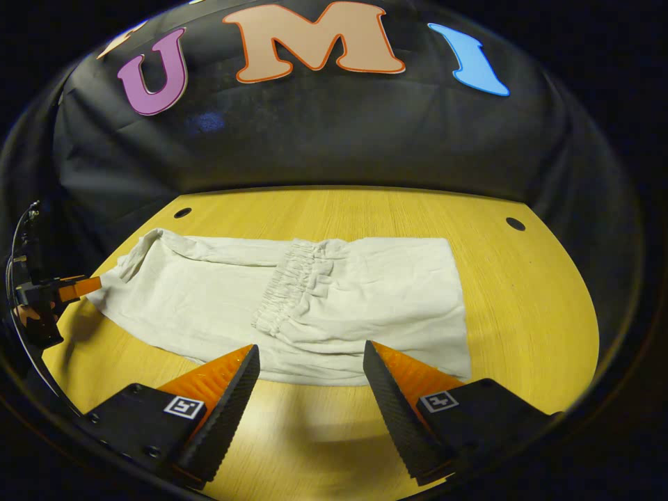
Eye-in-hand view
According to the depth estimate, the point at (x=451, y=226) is 16 in from the camera.
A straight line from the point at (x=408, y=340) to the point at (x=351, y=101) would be 20 in long.
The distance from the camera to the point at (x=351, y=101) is 15 in.
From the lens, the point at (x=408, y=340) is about 8 in away.
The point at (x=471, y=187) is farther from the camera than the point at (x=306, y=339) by 12 in.
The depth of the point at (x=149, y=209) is 21 in.
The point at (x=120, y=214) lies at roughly 18 in from the camera.
